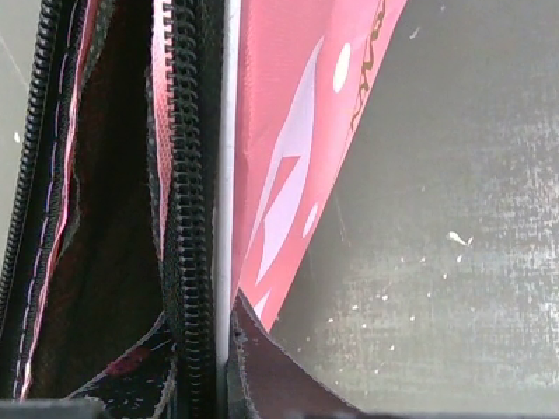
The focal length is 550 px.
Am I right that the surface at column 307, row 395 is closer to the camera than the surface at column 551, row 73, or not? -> yep
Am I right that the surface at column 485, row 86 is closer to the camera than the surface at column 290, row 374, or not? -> nope
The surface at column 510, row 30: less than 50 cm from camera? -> yep
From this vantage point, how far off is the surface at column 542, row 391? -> About 29.5 cm.
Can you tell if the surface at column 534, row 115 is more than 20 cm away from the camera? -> yep
